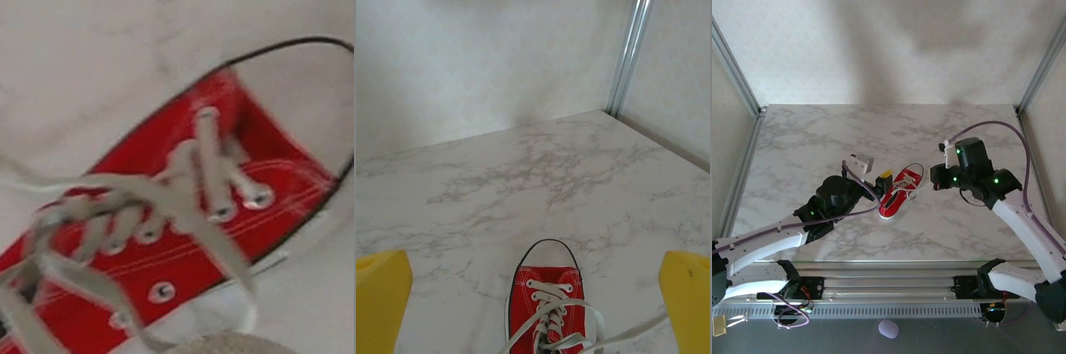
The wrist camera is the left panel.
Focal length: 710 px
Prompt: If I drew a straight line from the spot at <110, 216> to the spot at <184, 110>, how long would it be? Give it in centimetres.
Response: ~6.3 cm

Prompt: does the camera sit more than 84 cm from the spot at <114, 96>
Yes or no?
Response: No

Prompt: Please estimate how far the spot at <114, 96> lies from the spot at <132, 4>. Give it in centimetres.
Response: ~5.3 cm

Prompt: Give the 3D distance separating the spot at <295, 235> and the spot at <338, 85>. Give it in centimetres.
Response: ~6.1 cm

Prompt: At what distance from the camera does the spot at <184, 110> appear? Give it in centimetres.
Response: ~31.6 cm

